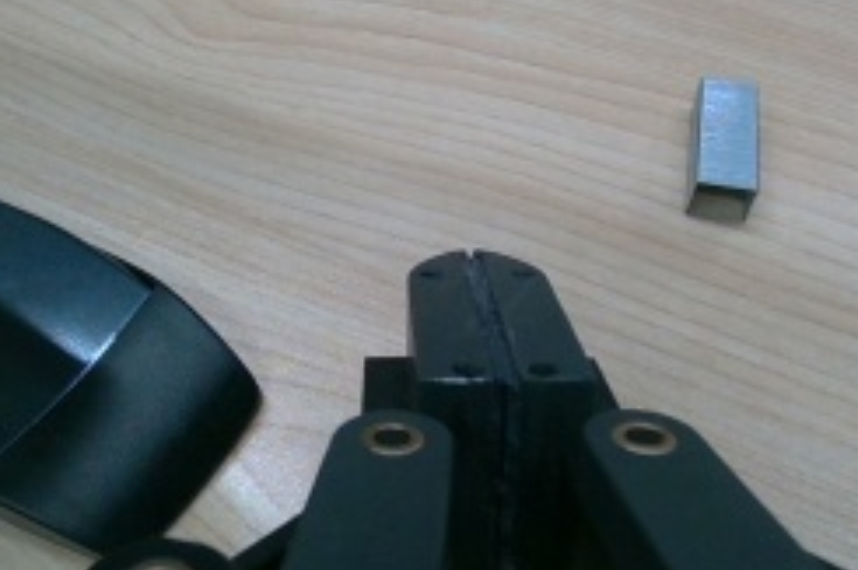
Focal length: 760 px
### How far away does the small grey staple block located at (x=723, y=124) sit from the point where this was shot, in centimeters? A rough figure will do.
17

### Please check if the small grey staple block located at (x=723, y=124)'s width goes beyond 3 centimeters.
No.

